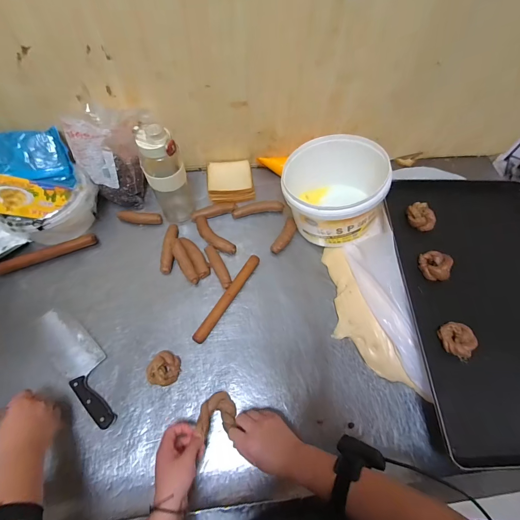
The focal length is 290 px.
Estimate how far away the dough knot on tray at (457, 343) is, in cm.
57.5
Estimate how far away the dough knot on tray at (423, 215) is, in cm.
70.0
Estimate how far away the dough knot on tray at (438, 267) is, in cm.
64.9
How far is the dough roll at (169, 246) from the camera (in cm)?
72.9
